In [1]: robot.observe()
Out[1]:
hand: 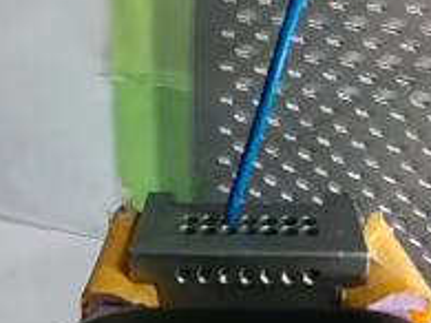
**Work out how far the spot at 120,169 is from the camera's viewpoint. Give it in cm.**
about 43.4 cm

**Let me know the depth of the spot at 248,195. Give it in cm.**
about 41.8 cm

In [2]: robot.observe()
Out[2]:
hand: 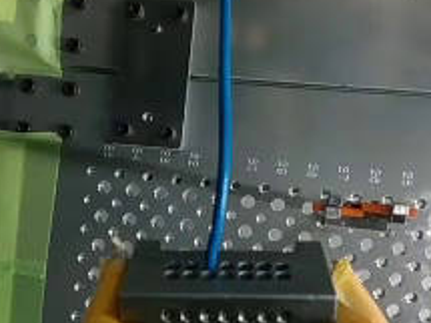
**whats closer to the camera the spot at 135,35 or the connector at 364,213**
the connector at 364,213

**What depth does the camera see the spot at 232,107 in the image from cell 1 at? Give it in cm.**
about 39.4 cm

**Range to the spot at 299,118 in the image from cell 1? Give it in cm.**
about 38.6 cm

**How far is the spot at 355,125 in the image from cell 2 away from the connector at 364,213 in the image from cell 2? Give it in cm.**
about 16.3 cm

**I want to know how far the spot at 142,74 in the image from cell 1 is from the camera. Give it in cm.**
about 40.1 cm

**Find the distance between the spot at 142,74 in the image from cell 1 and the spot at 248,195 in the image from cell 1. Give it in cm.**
about 10.0 cm

